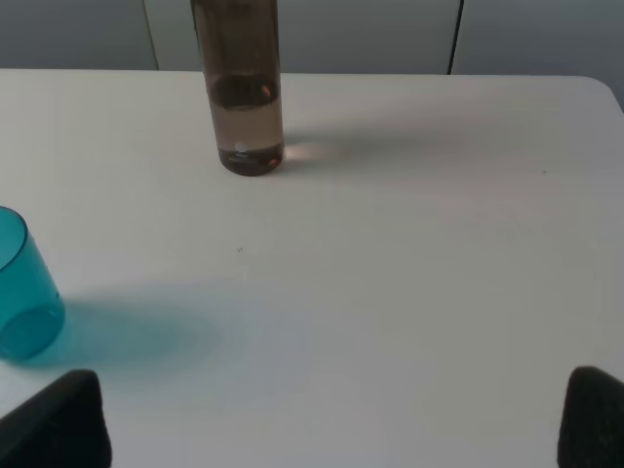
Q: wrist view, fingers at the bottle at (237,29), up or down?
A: up
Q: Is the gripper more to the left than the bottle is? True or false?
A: False
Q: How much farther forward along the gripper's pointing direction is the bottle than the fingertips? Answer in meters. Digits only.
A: 0.368
